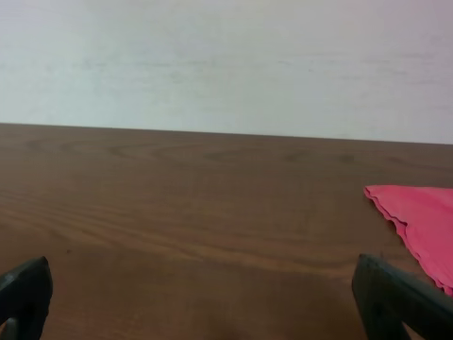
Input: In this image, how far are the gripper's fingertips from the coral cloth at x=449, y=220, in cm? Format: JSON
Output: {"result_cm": 40.6}
